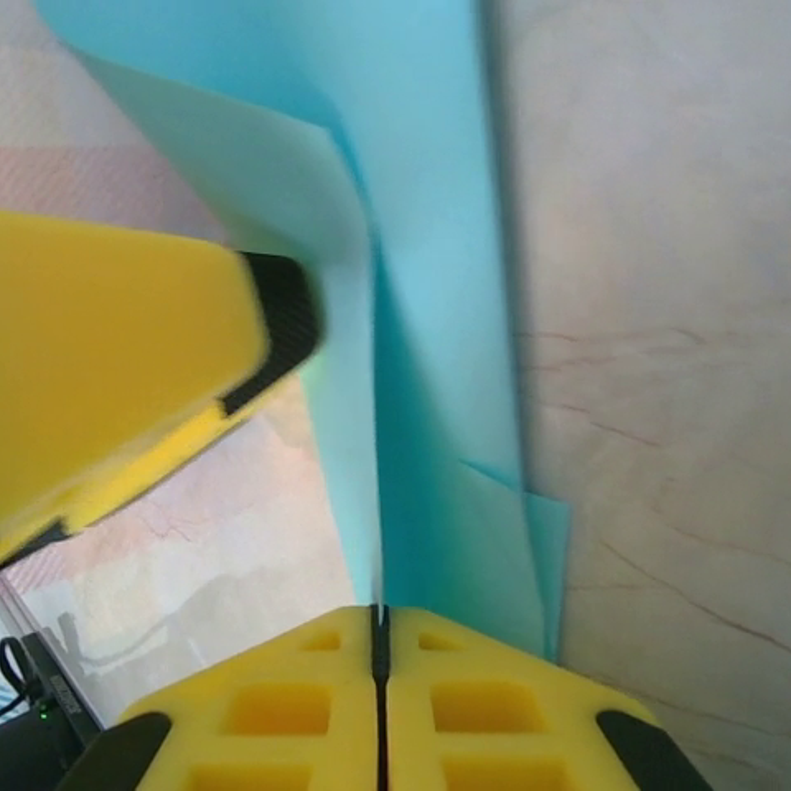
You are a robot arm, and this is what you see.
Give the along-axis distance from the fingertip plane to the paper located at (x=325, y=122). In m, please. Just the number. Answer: 0.031
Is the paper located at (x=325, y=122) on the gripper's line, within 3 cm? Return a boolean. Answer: false
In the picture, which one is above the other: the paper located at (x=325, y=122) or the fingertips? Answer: the paper located at (x=325, y=122)
